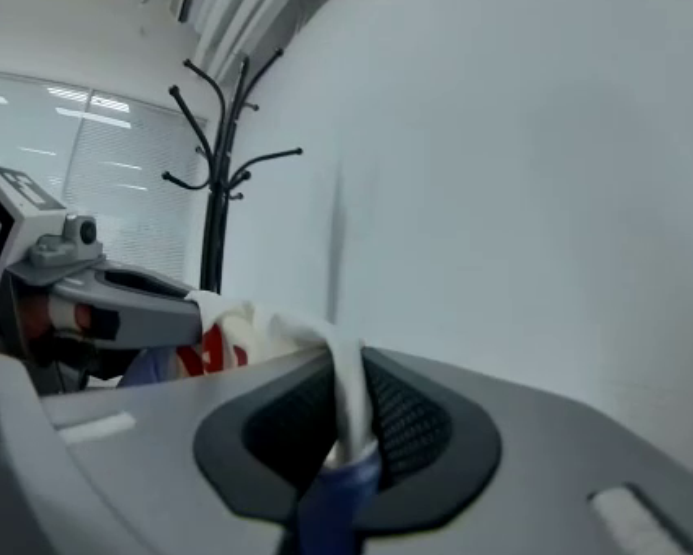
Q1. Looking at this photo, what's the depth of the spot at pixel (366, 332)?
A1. About 0.675 m

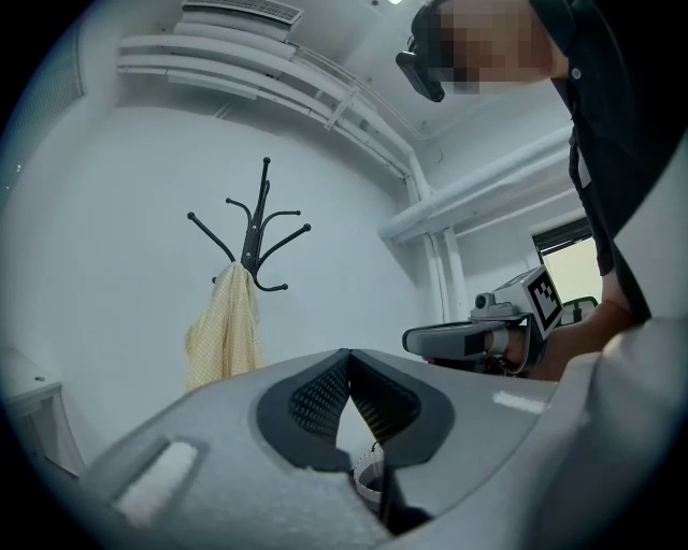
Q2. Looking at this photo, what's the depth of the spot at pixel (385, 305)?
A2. About 1.280 m

